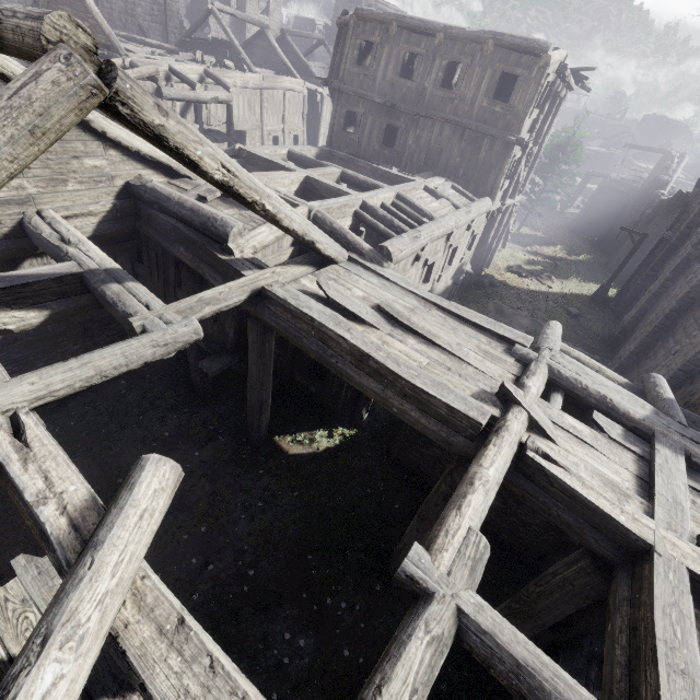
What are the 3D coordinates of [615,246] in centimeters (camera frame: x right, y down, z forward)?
(2458, -958, 3244)

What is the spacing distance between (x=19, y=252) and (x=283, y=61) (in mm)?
29715

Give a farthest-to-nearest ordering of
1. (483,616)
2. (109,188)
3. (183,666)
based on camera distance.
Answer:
1. (109,188)
2. (483,616)
3. (183,666)

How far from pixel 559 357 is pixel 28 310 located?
28.9ft

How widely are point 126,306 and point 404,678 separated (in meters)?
5.48

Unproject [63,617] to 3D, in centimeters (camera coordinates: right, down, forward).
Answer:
(-185, 173, 226)

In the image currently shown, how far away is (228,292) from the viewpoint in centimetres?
600

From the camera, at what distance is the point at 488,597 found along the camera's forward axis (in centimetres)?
823

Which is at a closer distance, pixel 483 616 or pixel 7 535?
pixel 483 616

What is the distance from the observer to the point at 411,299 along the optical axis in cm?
720

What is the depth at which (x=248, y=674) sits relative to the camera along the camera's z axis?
6504 millimetres

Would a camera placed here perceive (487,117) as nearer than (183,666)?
No

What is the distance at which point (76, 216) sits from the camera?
7.38m

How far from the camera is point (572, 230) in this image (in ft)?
118

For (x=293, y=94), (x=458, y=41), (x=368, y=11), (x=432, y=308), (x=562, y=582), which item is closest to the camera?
(x=562, y=582)

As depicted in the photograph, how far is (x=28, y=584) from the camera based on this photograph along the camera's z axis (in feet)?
16.1

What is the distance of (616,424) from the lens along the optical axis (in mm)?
5520

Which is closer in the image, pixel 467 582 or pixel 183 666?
pixel 183 666

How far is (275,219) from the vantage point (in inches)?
220

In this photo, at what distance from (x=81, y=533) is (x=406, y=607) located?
292 inches

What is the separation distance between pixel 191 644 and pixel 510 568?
8.86 metres

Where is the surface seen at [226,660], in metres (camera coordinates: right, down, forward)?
(-1.02, 2.58, 2.91)

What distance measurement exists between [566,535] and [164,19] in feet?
151
